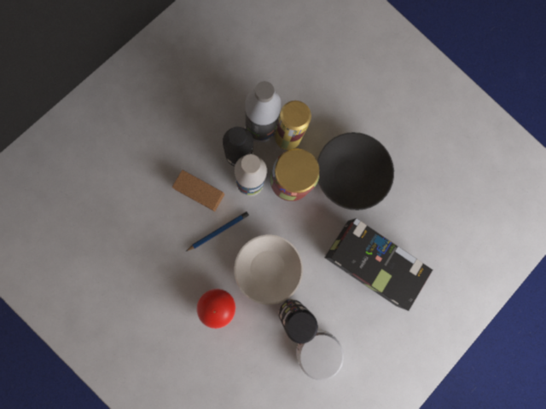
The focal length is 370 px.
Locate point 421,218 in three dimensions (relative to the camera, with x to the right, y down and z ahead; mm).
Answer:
(304, 29, 762)

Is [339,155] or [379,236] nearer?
[379,236]

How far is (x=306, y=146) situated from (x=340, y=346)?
391mm

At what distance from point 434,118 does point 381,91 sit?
126 millimetres

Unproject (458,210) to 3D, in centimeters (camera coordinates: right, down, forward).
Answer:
(38.3, 1.3, 76.9)

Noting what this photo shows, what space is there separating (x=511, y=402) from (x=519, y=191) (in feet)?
3.502

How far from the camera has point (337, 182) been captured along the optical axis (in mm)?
755

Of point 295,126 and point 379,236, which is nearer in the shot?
point 295,126

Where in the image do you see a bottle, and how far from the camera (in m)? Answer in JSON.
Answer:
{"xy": [262, 112], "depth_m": 0.615}

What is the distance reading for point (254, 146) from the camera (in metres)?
0.756

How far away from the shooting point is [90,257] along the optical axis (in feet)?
2.323

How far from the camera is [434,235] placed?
0.759 m

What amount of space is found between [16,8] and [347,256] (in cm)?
64.2

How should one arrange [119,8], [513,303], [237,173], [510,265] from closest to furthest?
[237,173], [119,8], [510,265], [513,303]

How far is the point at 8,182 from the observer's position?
714mm

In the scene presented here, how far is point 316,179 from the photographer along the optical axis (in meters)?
0.650

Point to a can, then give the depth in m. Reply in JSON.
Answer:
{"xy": [292, 124], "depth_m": 0.628}

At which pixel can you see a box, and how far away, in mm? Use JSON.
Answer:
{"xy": [379, 264], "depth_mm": 684}

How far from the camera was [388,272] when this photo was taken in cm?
68.3

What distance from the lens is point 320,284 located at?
73.2 cm
